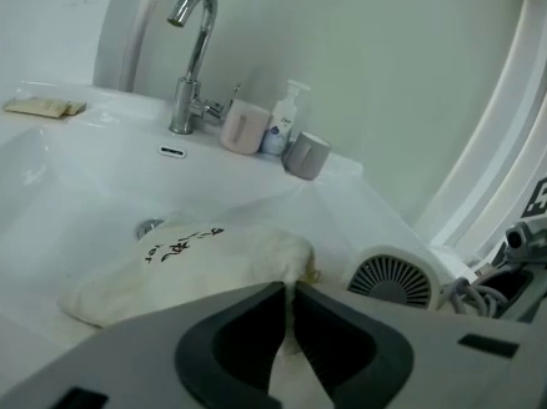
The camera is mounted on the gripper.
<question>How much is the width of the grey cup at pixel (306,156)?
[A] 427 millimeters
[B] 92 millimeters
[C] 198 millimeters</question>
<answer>[B] 92 millimeters</answer>
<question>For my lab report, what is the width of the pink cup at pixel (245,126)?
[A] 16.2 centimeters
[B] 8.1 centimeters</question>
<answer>[B] 8.1 centimeters</answer>
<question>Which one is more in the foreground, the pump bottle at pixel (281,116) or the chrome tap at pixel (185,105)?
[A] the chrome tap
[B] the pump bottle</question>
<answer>[A] the chrome tap</answer>
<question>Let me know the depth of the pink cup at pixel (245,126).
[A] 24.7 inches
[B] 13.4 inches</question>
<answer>[B] 13.4 inches</answer>
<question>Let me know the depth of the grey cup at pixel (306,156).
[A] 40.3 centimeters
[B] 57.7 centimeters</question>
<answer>[A] 40.3 centimeters</answer>
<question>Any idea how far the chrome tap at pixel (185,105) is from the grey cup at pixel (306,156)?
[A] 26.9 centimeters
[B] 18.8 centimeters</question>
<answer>[A] 26.9 centimeters</answer>
